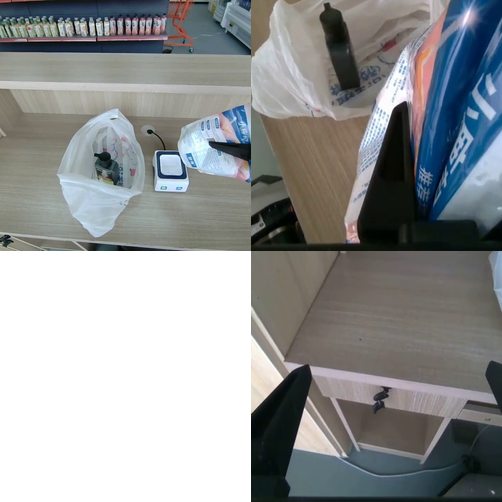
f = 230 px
What's the 3D distance pixel (x=296, y=101) to pixel (x=392, y=36)? In centimetres, please. About 23.6 cm
Is pixel (x=265, y=13) in excess of 30 cm from the lens? (yes/no) Yes
Is the distance from the camera to pixel (x=376, y=55) greater than the distance to pixel (x=296, y=101)? (yes/no) Yes
What's the camera's distance to pixel (x=322, y=216)? In centimetres, please. About 32.5 cm
What is the distance between the camera and pixel (x=392, y=36)? In centimetres, please. About 46.4 cm
I'd like the distance from the camera to pixel (x=403, y=34). In centimetres, please. About 46.3 cm
Give an estimate of the distance between pixel (x=403, y=34) and pixel (x=265, y=13). In centimetres, please. About 30.5 cm
